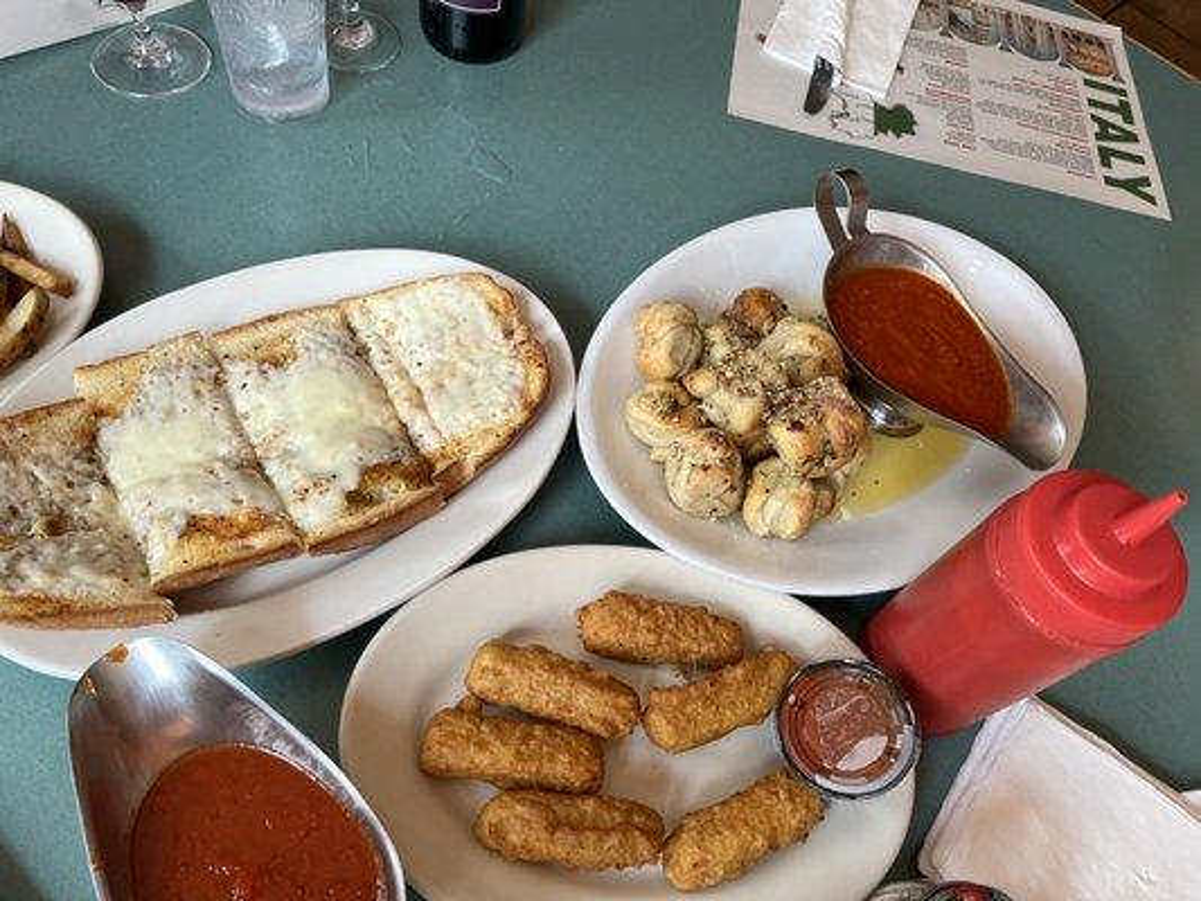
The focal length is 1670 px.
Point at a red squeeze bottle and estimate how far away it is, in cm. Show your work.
Location: (1033, 598)
Endpoints: (897, 676), (1186, 501)
Size in the image = sqrt((1186 - 897)^2 + (676 - 501)^2) = 338 px
Physical size: about 14.4 cm
Distance from the camera = focal length * physical size / size in the image = 1670 * 14.4 / 338 = 71.1 cm
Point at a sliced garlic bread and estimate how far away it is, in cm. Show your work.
Location: (183, 465)
Endpoints: (129, 357), (235, 571)
Size in the image = sqrt((235 - 129)^2 + (571 - 357)^2) = 239 px
Physical size: about 11.5 cm
Distance from the camera = focal length * physical size / size in the image = 1670 * 11.5 / 239 = 80.4 cm
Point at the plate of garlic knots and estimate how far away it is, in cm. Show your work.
Location: (789, 417)
Endpoints: (577, 404), (1082, 422)
Size in the image = sqrt((1082 - 577)^2 + (422 - 404)^2) = 505 px
Physical size: about 25.7 cm
Distance from the camera = focal length * physical size / size in the image = 1670 * 25.7 / 505 = 85.0 cm
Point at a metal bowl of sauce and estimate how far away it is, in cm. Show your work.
Location: (924, 341)
Endpoints: (814, 192), (1037, 467)
Size in the image = sqrt((1037 - 814)^2 + (467 - 192)^2) = 354 px
Physical size: about 18.6 cm
Distance from the camera = focal length * physical size / size in the image = 1670 * 18.6 / 354 = 87.7 cm
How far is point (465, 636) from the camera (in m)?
0.777
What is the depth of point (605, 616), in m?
0.772
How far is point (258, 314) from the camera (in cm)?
88.1
